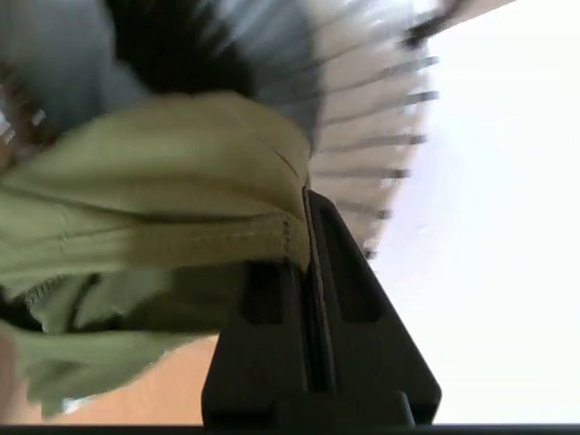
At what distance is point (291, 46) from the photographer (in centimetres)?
43.6

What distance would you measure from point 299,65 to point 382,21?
4.33 inches

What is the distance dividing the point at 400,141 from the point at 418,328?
39.0 centimetres

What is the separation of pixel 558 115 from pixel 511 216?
0.512ft

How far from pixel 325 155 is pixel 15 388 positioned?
510 millimetres

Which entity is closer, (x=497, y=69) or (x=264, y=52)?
(x=264, y=52)

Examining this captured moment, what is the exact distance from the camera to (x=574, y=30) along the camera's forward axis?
583 millimetres

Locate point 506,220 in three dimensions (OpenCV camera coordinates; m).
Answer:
(0.311, 0.004, 0.586)

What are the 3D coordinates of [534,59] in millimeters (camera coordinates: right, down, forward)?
(374, -242, 625)

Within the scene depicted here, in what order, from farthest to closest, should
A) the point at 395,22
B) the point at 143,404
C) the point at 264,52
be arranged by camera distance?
the point at 143,404
the point at 264,52
the point at 395,22

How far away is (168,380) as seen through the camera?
23.68 inches

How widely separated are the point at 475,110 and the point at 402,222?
0.23m

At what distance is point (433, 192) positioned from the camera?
0.70 metres

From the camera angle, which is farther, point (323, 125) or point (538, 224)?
point (538, 224)

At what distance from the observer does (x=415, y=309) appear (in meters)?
0.64

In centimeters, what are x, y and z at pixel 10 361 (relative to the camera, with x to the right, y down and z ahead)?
(-37.2, 19.2, 49.6)

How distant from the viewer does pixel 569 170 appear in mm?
547

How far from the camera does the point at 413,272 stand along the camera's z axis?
666 millimetres

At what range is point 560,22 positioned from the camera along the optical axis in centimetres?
59.7

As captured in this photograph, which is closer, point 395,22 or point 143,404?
point 395,22

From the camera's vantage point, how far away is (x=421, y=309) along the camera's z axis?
24.75 inches

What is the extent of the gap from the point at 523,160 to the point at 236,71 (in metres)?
0.43

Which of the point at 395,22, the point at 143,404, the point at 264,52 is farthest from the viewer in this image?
the point at 143,404
